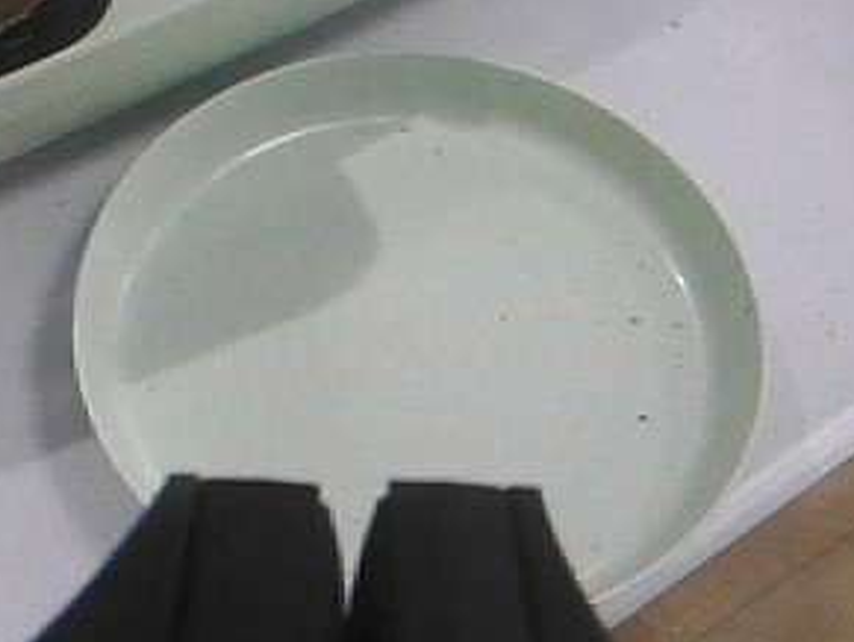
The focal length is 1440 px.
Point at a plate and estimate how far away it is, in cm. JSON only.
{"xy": [375, 269], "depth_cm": 41.1}
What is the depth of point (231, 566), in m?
0.100
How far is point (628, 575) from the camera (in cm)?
35.2
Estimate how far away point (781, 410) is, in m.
0.397
